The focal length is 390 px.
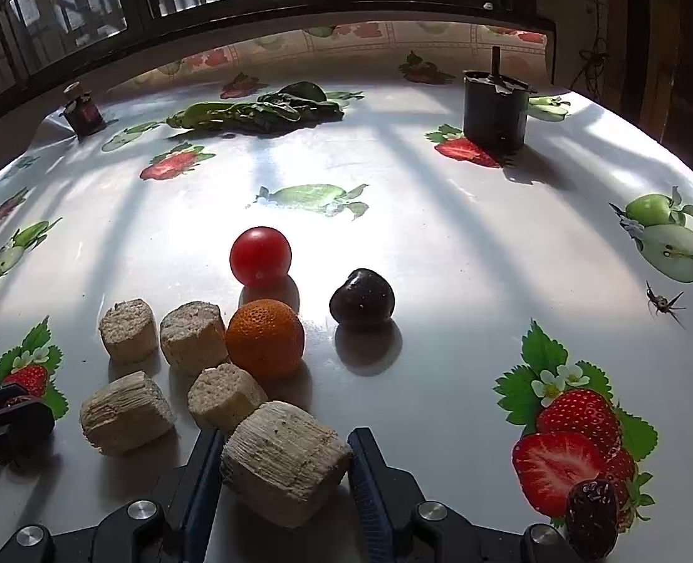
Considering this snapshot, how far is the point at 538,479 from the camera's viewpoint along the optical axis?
0.104 metres

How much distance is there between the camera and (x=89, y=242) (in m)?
0.225

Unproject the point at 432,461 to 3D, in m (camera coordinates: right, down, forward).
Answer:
(0.030, 0.057, 0.113)

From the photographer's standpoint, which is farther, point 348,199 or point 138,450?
point 348,199

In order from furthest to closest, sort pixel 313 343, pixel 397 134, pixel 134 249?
pixel 397 134 → pixel 134 249 → pixel 313 343

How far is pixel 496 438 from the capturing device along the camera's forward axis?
117 mm

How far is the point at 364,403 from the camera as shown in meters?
0.131

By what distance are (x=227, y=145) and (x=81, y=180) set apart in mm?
169

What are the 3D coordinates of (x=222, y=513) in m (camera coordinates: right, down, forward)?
(-0.038, 0.073, 0.101)

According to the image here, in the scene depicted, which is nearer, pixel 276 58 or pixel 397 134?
pixel 397 134

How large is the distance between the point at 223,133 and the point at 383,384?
31.3 cm

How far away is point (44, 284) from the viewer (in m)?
0.196

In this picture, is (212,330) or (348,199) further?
(348,199)

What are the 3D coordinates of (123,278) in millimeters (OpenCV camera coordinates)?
(-124, -5, 191)

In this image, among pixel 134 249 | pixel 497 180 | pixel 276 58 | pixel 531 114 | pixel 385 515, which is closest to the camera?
pixel 385 515

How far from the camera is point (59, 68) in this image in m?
1.032

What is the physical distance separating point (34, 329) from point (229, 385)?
0.150m

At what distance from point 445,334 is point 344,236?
0.080 m

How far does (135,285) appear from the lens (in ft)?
0.609

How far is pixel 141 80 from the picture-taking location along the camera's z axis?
528 millimetres

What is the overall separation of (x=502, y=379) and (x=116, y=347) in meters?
0.155

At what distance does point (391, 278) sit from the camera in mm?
178

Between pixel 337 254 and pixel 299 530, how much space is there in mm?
129
